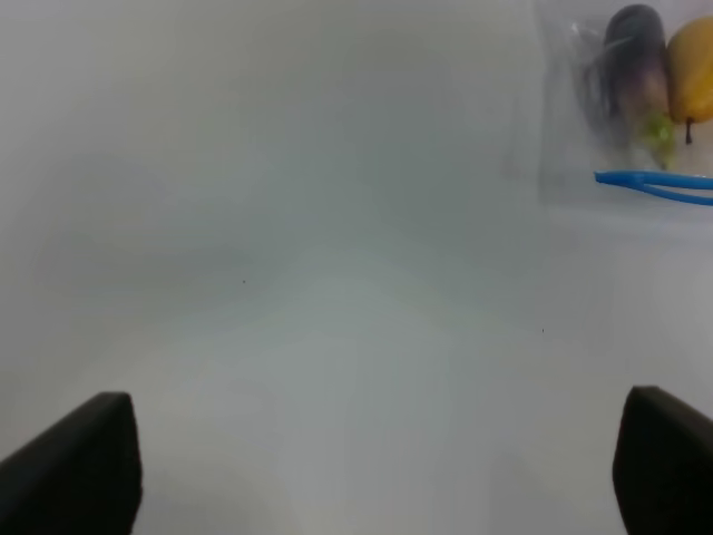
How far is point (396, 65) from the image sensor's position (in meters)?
0.516

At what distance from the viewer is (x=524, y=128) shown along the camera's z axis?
499 millimetres

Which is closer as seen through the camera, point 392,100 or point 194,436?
point 194,436

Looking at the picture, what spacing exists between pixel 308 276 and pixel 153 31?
0.769 feet

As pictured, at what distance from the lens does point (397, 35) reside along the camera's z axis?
53.5 cm

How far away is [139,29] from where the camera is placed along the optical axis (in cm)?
50.0

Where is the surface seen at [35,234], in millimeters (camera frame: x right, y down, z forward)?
(-191, -22, 398)

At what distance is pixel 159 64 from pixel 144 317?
20.1cm

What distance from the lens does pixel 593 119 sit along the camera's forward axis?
1.683ft

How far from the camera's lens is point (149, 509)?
0.325 m

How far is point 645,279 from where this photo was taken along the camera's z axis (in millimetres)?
439

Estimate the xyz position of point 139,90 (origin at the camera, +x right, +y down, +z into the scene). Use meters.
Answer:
(-0.153, -0.124, 0.466)

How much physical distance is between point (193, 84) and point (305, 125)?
0.084m

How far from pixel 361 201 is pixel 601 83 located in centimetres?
23.4

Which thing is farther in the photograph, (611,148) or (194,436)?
(611,148)

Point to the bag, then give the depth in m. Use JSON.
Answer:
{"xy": [563, 124], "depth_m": 0.507}

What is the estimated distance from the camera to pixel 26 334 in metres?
0.367
